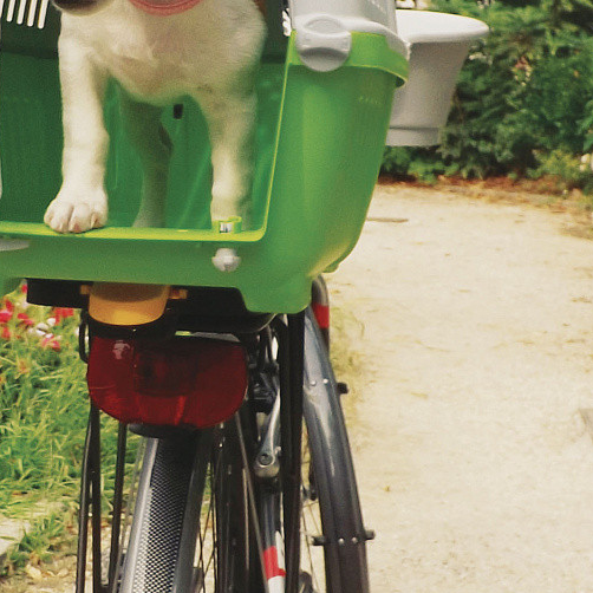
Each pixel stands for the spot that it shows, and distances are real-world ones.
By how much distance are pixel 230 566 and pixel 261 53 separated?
76cm

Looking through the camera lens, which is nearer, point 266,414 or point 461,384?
point 266,414

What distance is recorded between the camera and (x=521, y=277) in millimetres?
8531

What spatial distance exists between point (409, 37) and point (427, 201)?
9.32 m

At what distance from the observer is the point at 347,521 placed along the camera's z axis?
2.36 meters

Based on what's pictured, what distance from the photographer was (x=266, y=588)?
202 cm

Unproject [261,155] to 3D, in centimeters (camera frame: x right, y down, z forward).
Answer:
(-4, -18, 172)

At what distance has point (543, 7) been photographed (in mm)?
12765

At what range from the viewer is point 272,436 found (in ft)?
7.11

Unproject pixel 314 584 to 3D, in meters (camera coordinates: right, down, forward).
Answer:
(0.03, 0.54, 2.59)

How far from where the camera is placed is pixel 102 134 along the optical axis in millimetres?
1576

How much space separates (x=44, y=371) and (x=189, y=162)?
9.40ft

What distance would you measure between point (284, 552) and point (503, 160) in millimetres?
11237

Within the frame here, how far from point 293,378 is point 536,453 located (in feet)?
10.8

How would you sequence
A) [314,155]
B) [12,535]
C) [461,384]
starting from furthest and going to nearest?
[461,384]
[12,535]
[314,155]

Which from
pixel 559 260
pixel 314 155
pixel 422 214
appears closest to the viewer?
pixel 314 155

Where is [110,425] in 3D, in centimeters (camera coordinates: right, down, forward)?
(-58, 40, 433)

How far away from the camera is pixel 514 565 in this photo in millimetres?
3988

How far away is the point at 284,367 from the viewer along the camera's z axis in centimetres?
195

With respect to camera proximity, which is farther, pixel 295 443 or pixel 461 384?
pixel 461 384

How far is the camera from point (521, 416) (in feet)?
18.3

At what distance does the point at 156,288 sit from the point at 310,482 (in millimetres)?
1009

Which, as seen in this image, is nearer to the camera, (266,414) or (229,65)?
(229,65)
